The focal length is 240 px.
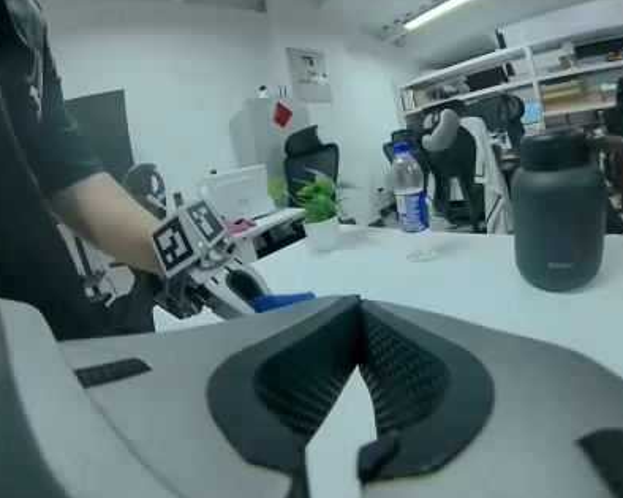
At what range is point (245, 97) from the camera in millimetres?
1939

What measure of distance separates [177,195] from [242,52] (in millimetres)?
1446

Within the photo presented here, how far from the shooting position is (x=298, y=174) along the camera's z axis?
1.583 metres

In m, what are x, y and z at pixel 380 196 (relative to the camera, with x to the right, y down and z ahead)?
(0.882, -0.658, 2.950)

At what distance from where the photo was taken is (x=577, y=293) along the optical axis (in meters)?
0.206

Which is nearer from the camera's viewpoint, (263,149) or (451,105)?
(451,105)

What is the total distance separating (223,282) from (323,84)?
2539 millimetres

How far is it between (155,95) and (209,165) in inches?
29.09

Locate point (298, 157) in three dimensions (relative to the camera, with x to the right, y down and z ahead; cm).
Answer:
(-10.9, -61.9, 157.1)

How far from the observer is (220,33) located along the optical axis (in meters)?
1.652

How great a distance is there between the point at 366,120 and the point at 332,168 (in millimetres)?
1735

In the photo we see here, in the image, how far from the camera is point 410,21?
5.848 ft

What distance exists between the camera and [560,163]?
172 mm

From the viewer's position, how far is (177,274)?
29.6cm

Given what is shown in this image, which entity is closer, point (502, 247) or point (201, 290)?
point (201, 290)

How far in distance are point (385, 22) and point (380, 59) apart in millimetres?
567

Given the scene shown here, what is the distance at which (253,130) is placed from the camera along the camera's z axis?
1556mm

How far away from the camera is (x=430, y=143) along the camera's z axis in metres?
1.195

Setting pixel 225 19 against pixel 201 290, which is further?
pixel 225 19

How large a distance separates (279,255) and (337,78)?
2449 millimetres

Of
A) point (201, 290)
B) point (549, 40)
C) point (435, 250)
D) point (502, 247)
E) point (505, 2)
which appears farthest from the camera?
point (505, 2)

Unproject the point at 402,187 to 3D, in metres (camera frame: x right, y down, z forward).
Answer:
(0.166, -0.109, 0.405)

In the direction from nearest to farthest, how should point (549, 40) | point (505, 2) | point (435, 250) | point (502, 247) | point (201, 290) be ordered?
point (201, 290) → point (502, 247) → point (435, 250) → point (549, 40) → point (505, 2)
